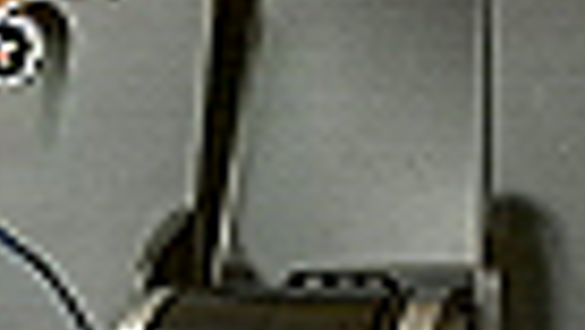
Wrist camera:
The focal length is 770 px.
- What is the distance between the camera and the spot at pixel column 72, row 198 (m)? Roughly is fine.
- Roughly 0.54 m
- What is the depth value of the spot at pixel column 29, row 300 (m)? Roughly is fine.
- Roughly 0.53 m
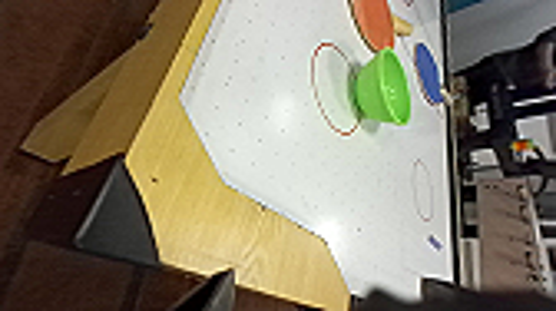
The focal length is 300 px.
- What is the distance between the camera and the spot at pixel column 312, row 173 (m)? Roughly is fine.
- Roughly 0.33 m
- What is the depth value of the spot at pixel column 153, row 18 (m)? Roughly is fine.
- Roughly 0.34 m
